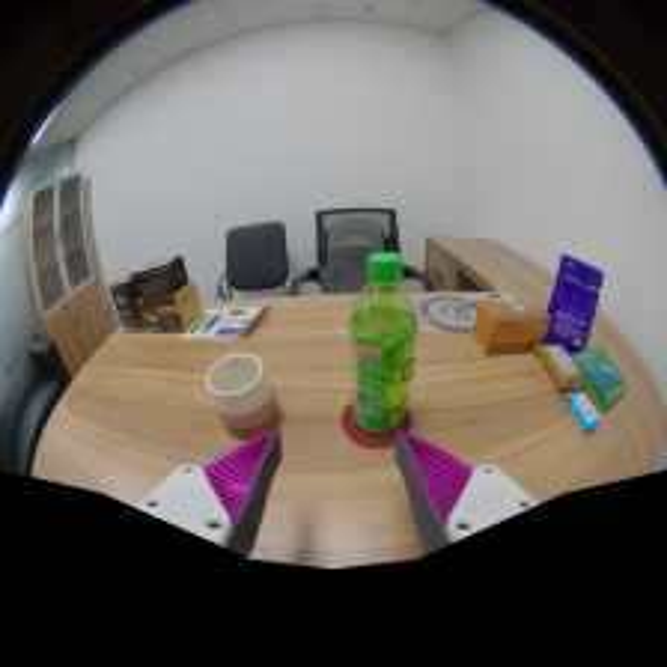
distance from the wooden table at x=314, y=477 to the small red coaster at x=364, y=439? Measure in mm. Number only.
76
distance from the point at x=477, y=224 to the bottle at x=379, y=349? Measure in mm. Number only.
1624
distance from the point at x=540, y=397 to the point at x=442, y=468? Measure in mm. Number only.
340
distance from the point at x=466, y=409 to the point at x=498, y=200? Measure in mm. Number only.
1378
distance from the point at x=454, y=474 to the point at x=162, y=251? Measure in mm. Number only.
2118
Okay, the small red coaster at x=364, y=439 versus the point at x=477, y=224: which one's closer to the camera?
small red coaster at x=364, y=439
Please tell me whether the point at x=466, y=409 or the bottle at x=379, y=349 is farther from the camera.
point at x=466, y=409
